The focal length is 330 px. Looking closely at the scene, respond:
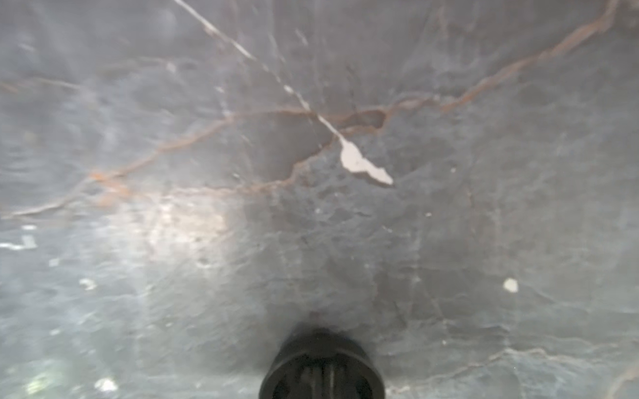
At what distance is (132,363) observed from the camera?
0.338ft

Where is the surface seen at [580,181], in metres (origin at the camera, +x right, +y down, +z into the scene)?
(0.067, -0.004, 0.084)

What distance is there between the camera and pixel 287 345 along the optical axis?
0.100m

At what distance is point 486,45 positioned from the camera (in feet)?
0.238

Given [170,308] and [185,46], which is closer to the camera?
[185,46]

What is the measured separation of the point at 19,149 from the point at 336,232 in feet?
0.265

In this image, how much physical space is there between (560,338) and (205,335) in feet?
0.353

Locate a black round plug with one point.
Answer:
(372, 388)

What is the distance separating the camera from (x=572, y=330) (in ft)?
0.328

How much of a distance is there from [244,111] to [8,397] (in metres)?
0.119

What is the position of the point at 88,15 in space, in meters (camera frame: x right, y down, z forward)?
(-0.050, -0.037, 0.070)

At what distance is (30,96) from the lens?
2.97 inches

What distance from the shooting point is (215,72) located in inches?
2.91

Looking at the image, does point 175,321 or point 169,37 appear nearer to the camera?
point 169,37

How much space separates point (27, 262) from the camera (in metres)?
0.091

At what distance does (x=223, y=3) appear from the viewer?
0.069 meters

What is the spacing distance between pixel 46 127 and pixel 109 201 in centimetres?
2.1

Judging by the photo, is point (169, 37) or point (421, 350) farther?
point (421, 350)
